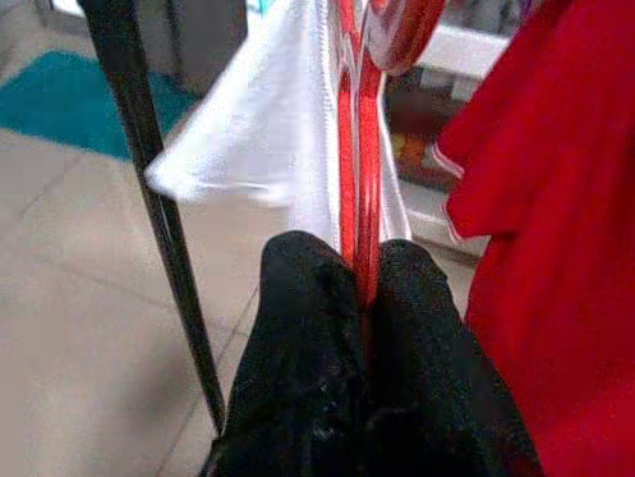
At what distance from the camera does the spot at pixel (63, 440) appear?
approximately 80.9 cm
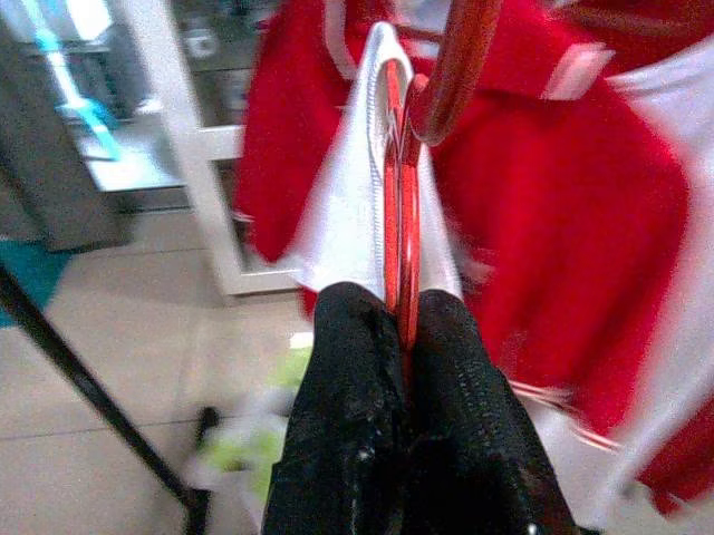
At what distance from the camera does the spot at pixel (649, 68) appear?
approximately 24.6 cm
